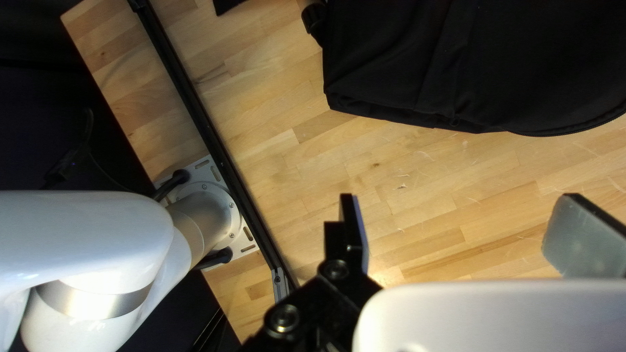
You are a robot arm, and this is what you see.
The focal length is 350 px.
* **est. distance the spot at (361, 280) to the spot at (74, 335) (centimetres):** 33.2
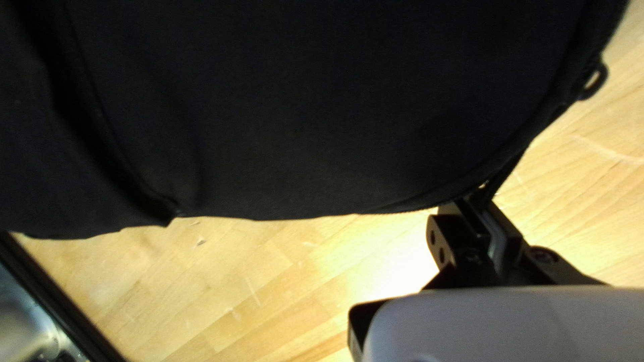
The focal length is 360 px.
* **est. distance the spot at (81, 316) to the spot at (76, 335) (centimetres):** 2.2
